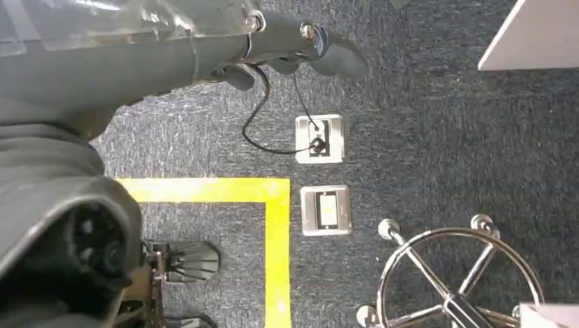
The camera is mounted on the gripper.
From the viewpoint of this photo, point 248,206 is 75.0 centimetres away.
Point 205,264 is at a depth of 74.3 centimetres.
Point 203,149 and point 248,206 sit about 19.1 centimetres from each other.
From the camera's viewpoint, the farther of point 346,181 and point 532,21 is point 346,181.
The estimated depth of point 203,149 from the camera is 76.9 centimetres.
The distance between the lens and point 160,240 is 76.7 centimetres.
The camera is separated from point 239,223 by 75.1 centimetres.
